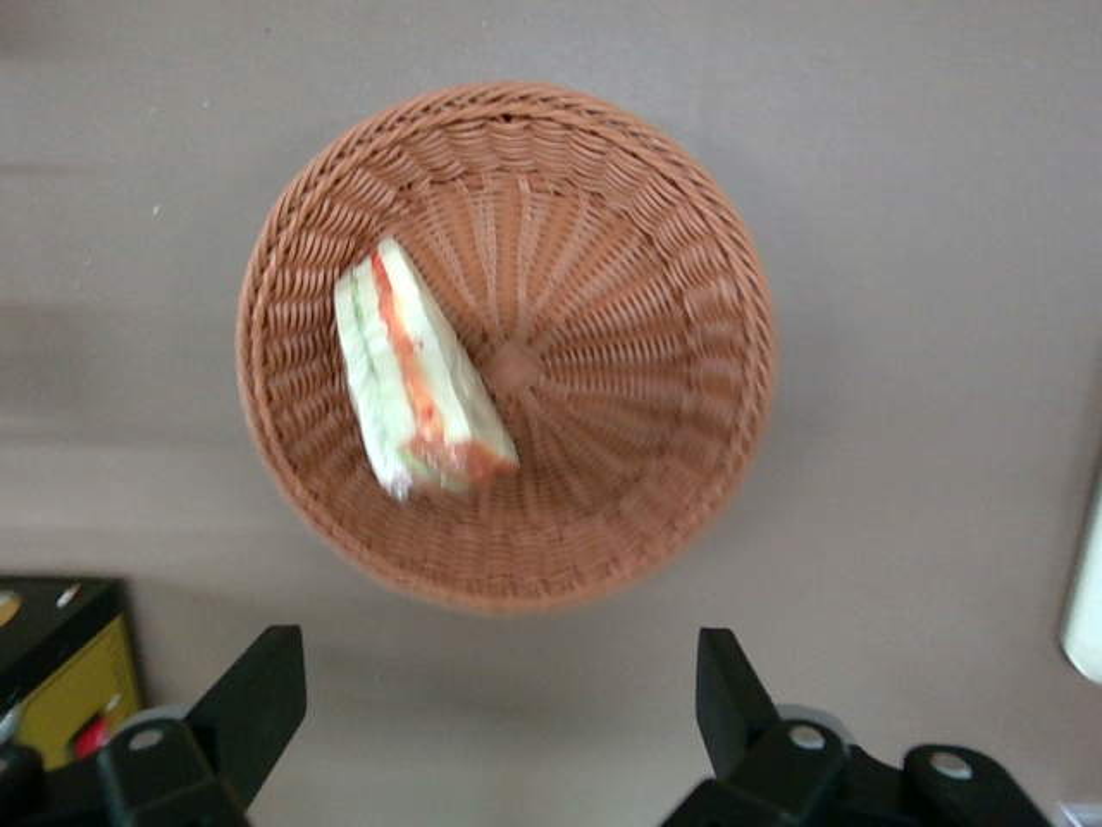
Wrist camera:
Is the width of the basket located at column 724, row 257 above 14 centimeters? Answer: Yep
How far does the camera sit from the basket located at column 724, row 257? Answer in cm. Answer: Roughly 35.2 centimeters from the viewpoint.
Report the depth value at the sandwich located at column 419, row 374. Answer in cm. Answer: I'd estimate 31.5 centimeters.
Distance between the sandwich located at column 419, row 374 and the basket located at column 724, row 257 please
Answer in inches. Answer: My estimate is 6.7 inches.
